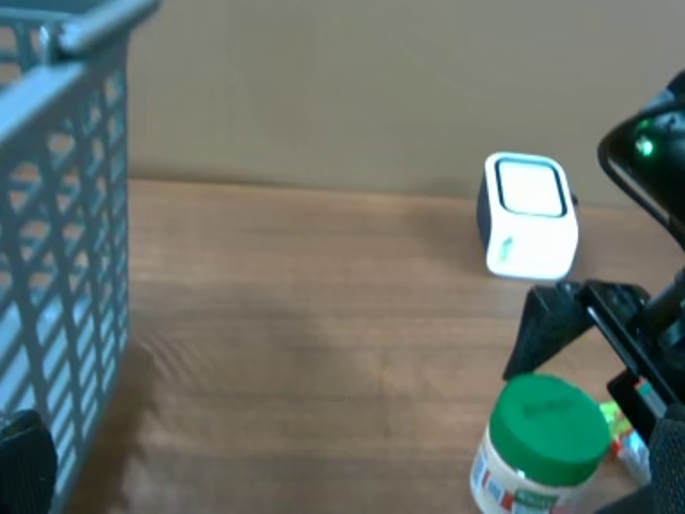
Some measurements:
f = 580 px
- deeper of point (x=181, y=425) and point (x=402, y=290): point (x=402, y=290)
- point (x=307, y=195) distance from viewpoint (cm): 70
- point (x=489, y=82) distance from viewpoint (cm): 64
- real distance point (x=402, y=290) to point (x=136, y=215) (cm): 30
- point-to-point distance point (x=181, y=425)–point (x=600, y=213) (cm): 57
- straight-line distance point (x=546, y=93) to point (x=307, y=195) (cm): 30
